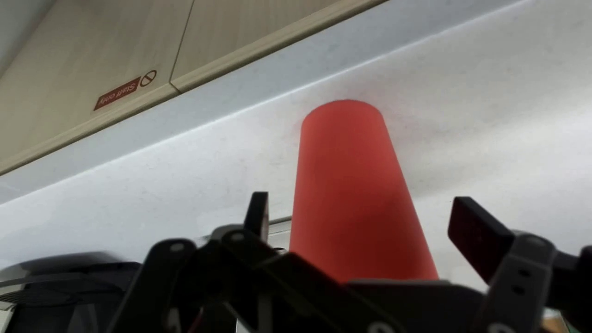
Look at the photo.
[request] Which has more distance from the camera: point column 55, row 16 or point column 540, row 150? Reply in plain English.
[reply] Probably point column 55, row 16.
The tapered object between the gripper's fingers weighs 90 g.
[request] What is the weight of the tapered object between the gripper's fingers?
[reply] 90 g
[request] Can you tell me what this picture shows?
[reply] A tapered red object stands between the black fingers of a gripper, with a pale countertop and light wood-look cabinet panels behind it.
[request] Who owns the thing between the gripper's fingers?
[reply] I can't tell from the photo.
[request] How far away from the viewer does point column 80, row 206 sit, in centimetres? Reply in plain English.
[reply] About 33.7 cm from the camera.
[request] Need depth of the orange cup seen at column 355, row 189 from the camera. Report lengths in centimetres. Reply in plain English.
[reply] About 16.3 cm from the camera.
